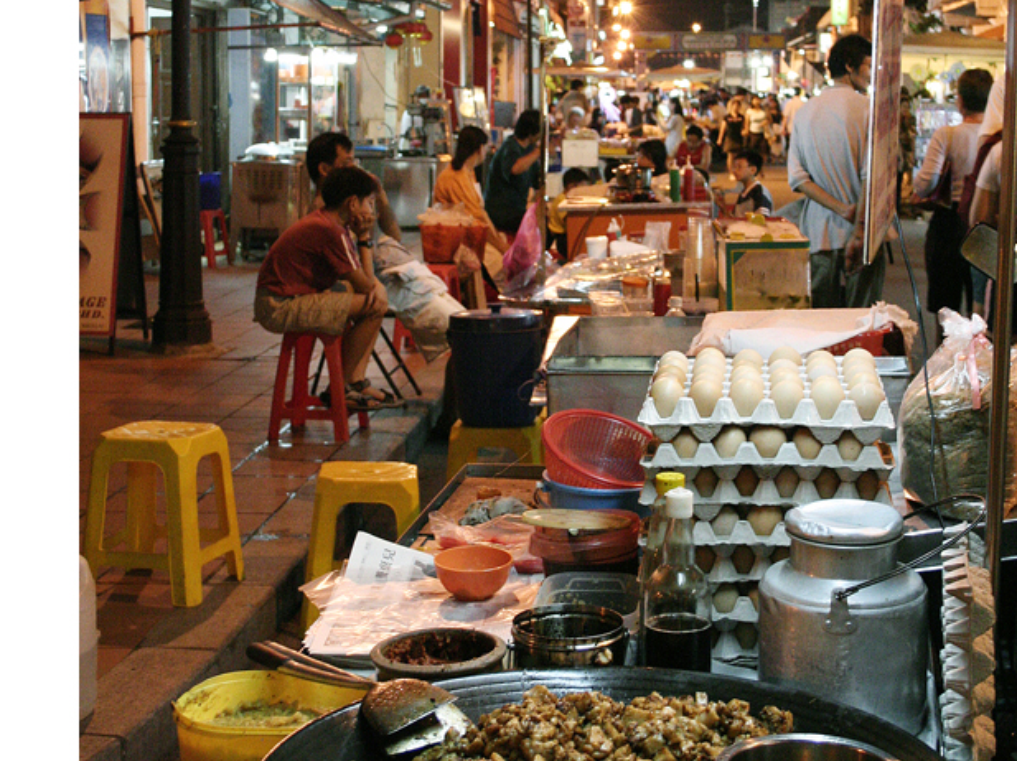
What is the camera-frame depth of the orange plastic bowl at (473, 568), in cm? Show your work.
Edges: (434, 564), (512, 564)
Actual size across the line of sight: about 18.8 cm
Size in the image = 512 - 434 = 78 px
Focal length: about 1270 px
Distance from the camera = focal length * actual size / size in the image = 1270 * 18.8 / 78 = 306.1 cm
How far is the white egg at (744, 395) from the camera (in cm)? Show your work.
Edges: (745, 366), (745, 418)
Actual size across the line of sight: about 11.2 cm
Size in the image = 418 - 366 = 52 px
Distance from the camera = focal length * actual size / size in the image = 1270 * 11.2 / 52 = 273.5 cm
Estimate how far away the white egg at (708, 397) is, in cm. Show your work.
Edges: (704, 377), (704, 418)
Actual size across the line of sight: about 8.9 cm
Size in the image = 418 - 377 = 41 px
Distance from the camera = focal length * actual size / size in the image = 1270 * 8.9 / 41 = 275.7 cm
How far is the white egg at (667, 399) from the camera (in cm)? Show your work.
Edges: (668, 376), (668, 417)
Actual size across the line of sight: about 9.1 cm
Size in the image = 417 - 376 = 41 px
Distance from the camera = focal length * actual size / size in the image = 1270 * 9.1 / 41 = 281.9 cm
